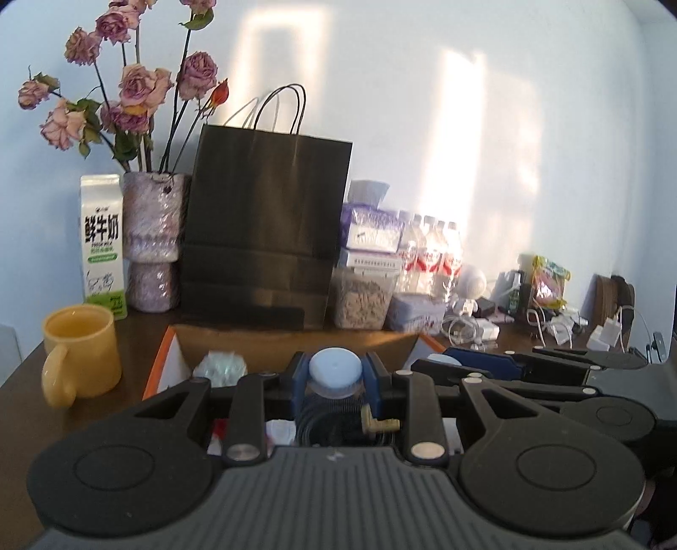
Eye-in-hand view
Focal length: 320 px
What depth does the camera see the milk carton near (103, 246) at? Answer in a sentence.

The scene depth at the milk carton near (103, 246) is 38.6 cm.

What's the distance from my viewpoint to the yellow mug near (81, 353)? Answer in a sentence.

The scene depth at the yellow mug near (81, 353) is 23.8 cm.

Tell me which of the black paper bag near (267, 224) and the point at (532, 313) is more distant from the lens. Answer in a sentence.

Looking at the black paper bag near (267, 224) and the point at (532, 313), the one further back is the point at (532, 313).

Where along the depth axis is the point at (315, 405), counting from the camera? Tell me briefly.

The point at (315, 405) is at a depth of 28.9 cm.

Tell me how far into the scene the point at (215, 159) sits, measured from the camera. Tell me briefly.

The point at (215, 159) sits 45.1 cm from the camera.

Tell me how much more distant the point at (378, 284) is than the point at (131, 354). Answer in a sentence.

The depth gap between the point at (131, 354) and the farther point at (378, 284) is 20.6 cm.

How far back from the lens is the point at (583, 356)? Answer in a sentence.

The camera's distance to the point at (583, 356) comes out to 15.7 cm.

what is distance of the point at (443, 214) to the camera
Answer in a sentence.

The camera's distance to the point at (443, 214) comes out to 68.8 cm.

